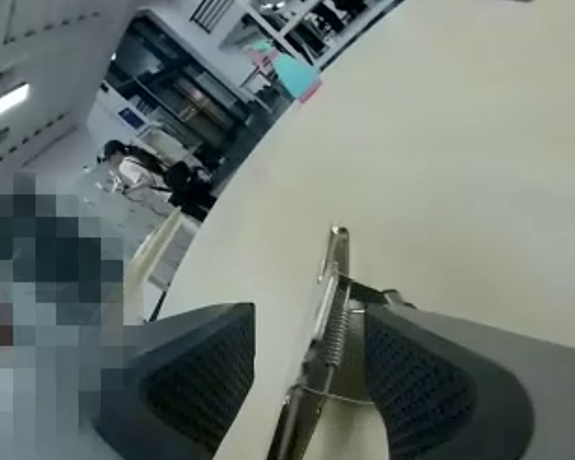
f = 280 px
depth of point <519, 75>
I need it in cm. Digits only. 13.0
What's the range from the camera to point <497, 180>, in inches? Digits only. 4.7
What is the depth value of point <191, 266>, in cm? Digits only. 53.9
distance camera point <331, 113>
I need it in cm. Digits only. 42.2
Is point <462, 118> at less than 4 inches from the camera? no
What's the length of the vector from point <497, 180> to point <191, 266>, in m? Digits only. 0.517
